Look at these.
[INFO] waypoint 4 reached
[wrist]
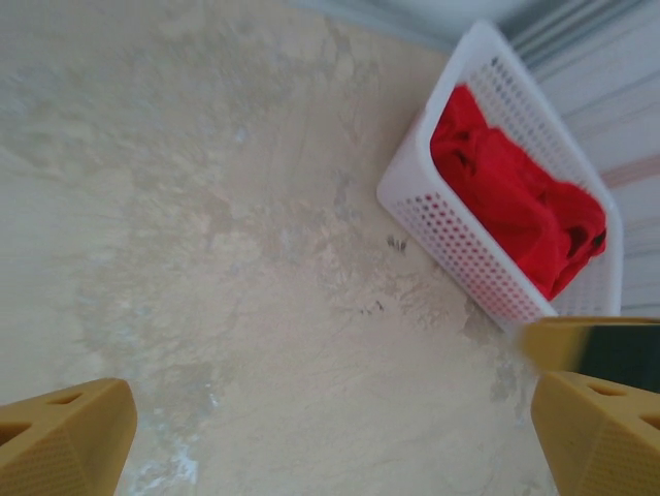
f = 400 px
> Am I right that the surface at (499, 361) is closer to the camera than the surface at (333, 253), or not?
no
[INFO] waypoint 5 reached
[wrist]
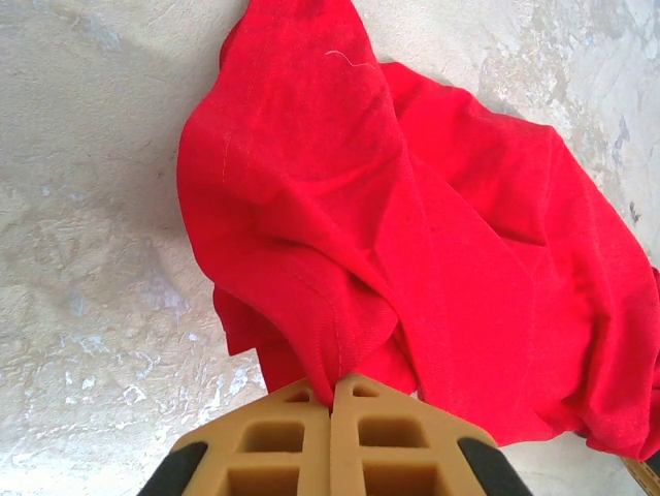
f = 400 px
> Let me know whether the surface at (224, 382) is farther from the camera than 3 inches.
yes
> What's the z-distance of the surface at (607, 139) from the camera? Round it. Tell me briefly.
The surface at (607, 139) is at a depth of 16 inches.
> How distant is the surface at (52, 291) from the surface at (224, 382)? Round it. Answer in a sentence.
The vector from the surface at (224, 382) to the surface at (52, 291) has a length of 3 inches.
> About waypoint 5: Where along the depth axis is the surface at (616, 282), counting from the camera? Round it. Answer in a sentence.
The surface at (616, 282) appears at a camera distance of 13 inches.
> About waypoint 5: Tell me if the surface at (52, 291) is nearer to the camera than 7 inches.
yes
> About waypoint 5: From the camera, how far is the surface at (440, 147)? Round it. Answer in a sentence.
In camera coordinates, the surface at (440, 147) has a depth of 10 inches.
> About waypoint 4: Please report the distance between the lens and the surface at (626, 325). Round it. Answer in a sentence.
The camera is separated from the surface at (626, 325) by 7 inches.
